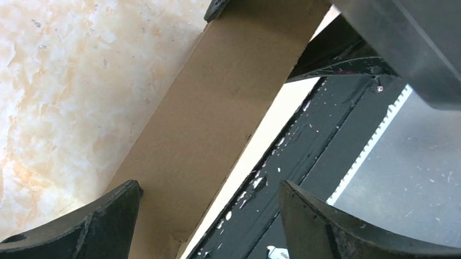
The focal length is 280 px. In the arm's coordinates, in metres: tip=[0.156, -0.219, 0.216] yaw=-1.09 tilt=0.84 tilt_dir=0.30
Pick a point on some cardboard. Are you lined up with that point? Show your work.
Cardboard: pixel (186, 150)
Where the gripper would land if lowered straight down: (208, 187)
Gap right in the image ≈ -0.011 m
Gap up in the image ≈ 0.019 m
Image right, in the arm's axes = (cos(yaw), sin(yaw)) = (cos(-1.09), sin(-1.09)) = (0.462, -0.887)
Image up, in the arm's axes = (-sin(yaw), cos(yaw)) = (0.887, 0.462)
Move = gap right × image right + gap up × image up = -0.011 × (0.462, -0.887) + 0.019 × (0.887, 0.462) = (0.012, 0.019) m
Goal = tip + move = (0.156, -0.219) + (0.012, 0.019) = (0.168, -0.200) m
Length of the move = √(0.012² + 0.019²) = 0.022 m
Lined up (within 0.02 m)? 0.022 ≥ 0.02, so no
